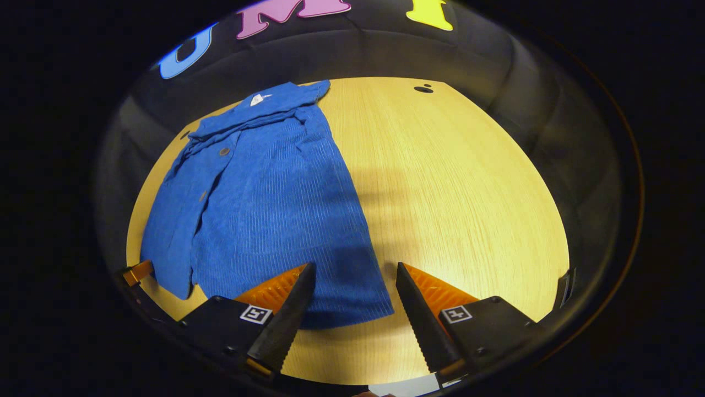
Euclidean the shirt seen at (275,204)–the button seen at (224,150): 209mm
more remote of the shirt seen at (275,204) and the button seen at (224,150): the button
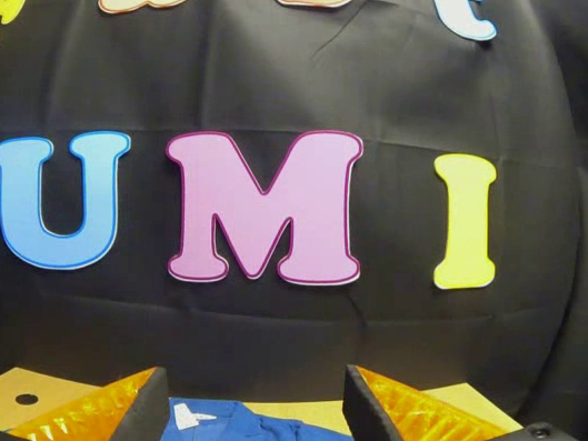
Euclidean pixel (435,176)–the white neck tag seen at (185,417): 739mm
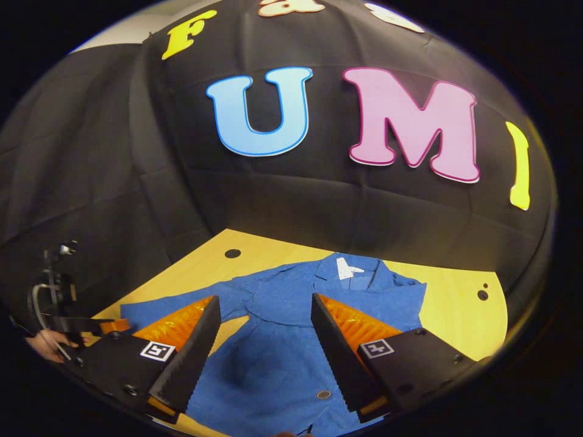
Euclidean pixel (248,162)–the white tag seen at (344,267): 459mm
